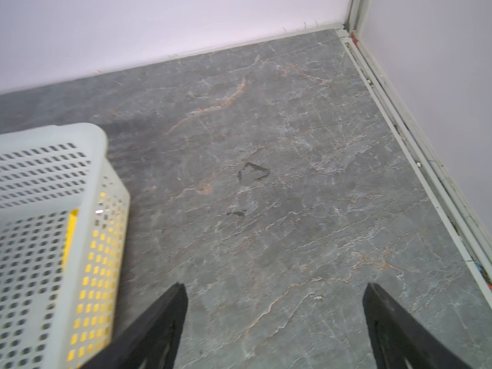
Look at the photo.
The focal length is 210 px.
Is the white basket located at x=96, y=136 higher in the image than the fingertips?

Yes.

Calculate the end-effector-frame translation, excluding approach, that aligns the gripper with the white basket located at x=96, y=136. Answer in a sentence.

Aligning the claw with the white basket located at x=96, y=136 in the gripper frame takes 0.195 m left and 0.020 m up.

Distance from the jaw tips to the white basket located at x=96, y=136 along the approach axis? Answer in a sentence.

The white basket located at x=96, y=136 lies ahead of the gripper tips, along the gripper axis, by 0.165 m.

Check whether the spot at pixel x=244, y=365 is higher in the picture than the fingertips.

No.

